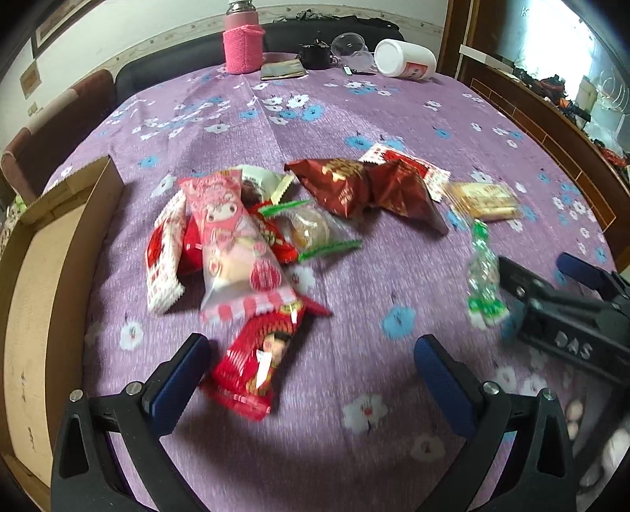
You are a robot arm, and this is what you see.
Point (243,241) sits one hundred six millimetres from the camera.
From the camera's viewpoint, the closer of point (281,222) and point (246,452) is point (246,452).
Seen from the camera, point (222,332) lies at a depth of one hundred fourteen millimetres.
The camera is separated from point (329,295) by one hundred twenty-seven millimetres.
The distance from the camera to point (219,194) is one hundred twelve millimetres.
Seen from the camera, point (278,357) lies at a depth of ninety-six millimetres.
